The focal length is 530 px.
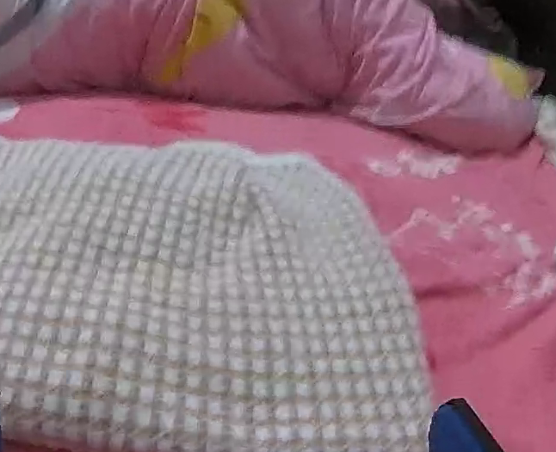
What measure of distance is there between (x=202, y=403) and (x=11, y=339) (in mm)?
107

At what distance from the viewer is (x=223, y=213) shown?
0.373 m

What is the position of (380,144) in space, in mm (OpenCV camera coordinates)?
(138, -109, 696)

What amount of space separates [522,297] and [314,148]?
0.310 metres

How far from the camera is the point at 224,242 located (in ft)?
1.173

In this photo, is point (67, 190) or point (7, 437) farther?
point (67, 190)

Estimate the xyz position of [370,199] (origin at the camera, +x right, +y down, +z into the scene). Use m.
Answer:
(0.092, -0.027, 0.525)

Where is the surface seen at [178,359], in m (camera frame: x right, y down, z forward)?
(-0.051, 0.069, 0.266)

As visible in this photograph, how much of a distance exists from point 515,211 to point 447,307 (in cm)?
25.2

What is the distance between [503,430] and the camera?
28.9 centimetres

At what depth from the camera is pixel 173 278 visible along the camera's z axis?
0.320m

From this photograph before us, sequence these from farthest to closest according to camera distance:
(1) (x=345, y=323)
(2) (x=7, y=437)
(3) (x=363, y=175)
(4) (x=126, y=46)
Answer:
(4) (x=126, y=46) → (3) (x=363, y=175) → (1) (x=345, y=323) → (2) (x=7, y=437)

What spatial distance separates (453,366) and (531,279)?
0.169m

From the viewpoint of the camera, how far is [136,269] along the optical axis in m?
0.318

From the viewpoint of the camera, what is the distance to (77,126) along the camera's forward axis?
0.609 m

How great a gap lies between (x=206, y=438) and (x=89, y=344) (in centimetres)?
7.8

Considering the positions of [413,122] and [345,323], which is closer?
[345,323]

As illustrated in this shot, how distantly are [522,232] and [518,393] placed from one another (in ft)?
0.852

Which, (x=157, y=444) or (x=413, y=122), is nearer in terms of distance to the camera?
(x=157, y=444)

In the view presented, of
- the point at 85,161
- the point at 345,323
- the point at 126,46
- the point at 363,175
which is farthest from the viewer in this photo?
the point at 126,46

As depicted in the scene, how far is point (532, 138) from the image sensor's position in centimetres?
80.2

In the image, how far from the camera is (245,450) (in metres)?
0.240

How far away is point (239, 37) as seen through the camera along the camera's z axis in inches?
27.19
